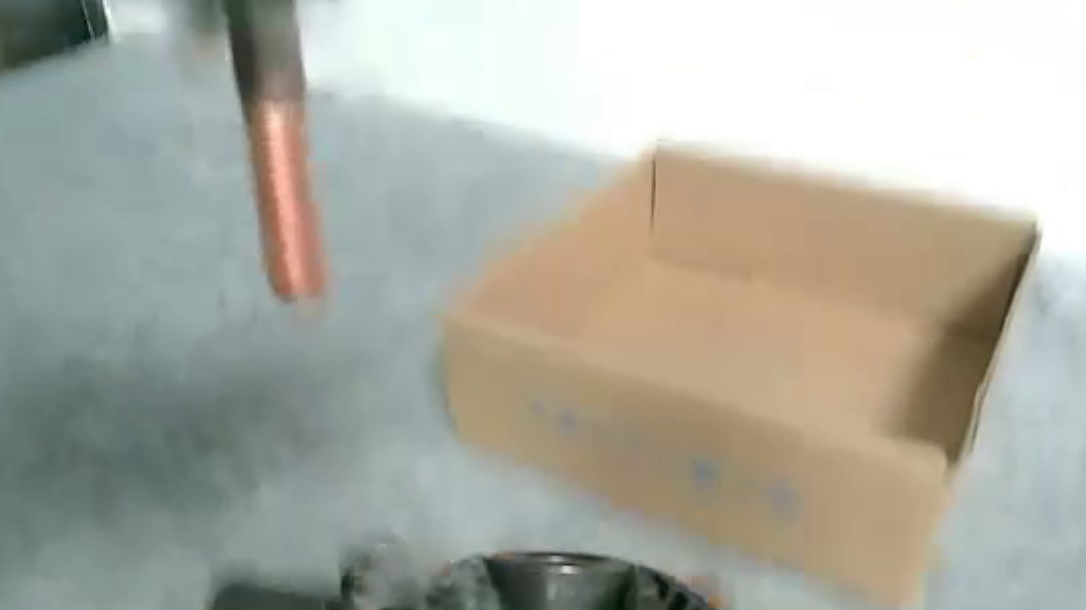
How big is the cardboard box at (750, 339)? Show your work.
Physical size ~ 16.6 cm
Edges: (506, 254), (977, 418)
Apparent size = sqrt((977 - 506)**2 + (418 - 254)**2) = 499 px
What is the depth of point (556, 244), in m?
0.320
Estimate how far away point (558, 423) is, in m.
0.274
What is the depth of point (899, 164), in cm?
42.2
